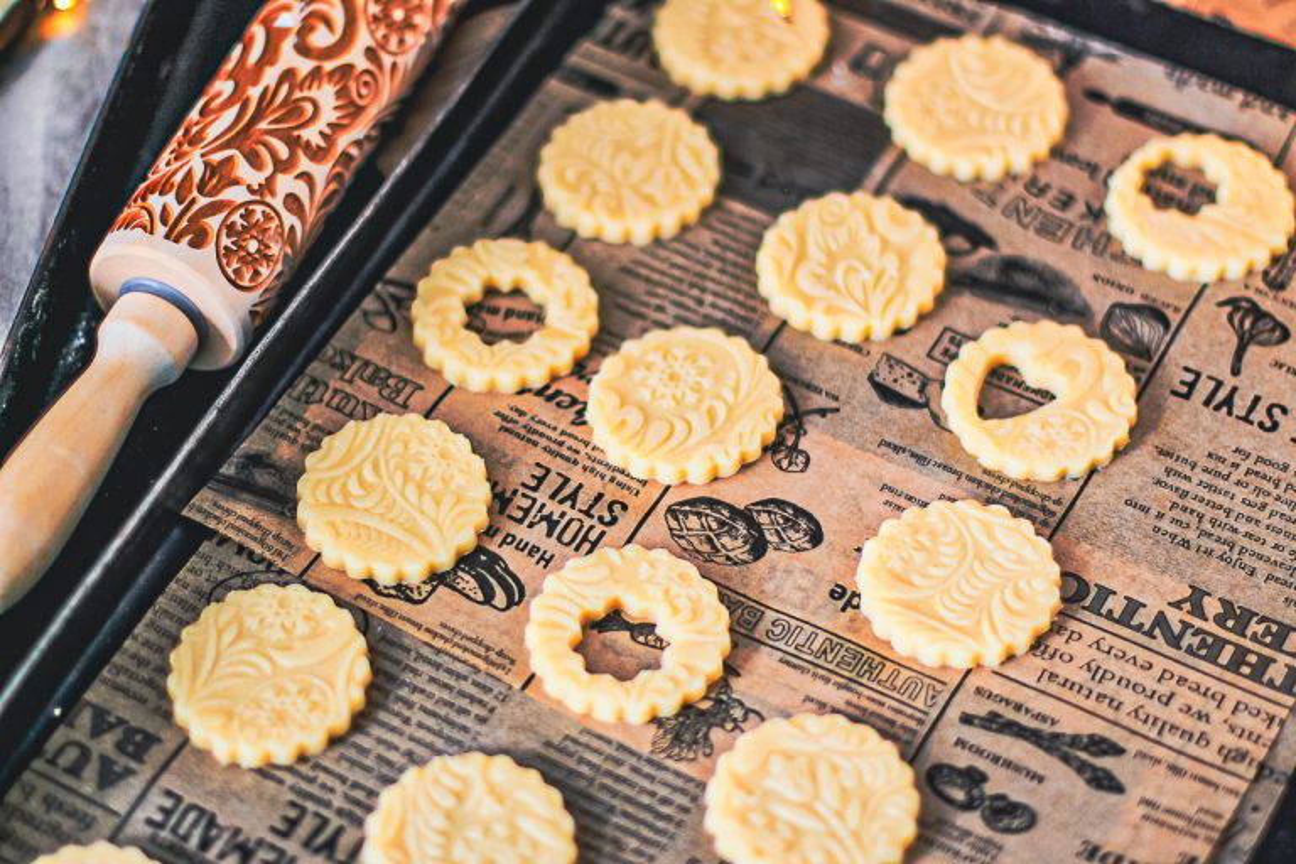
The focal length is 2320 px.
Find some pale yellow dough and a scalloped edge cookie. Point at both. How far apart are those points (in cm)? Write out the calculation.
Pale yellow dough: at (638, 601), depth: about 69.7 cm
Scalloped edge cookie: at (928, 599), depth: about 69.9 cm
Difference across the image: about 8.7 cm
Depth difference = 69.9 - 69.7 = 0.2 cm
Distance = sqrt(difference across the image^2 + depth difference^2) = sqrt(8.7^2 + 0.2^2) = 8.7 cm
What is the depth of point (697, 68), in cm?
83.8
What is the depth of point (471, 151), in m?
0.811
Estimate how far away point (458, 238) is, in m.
0.791
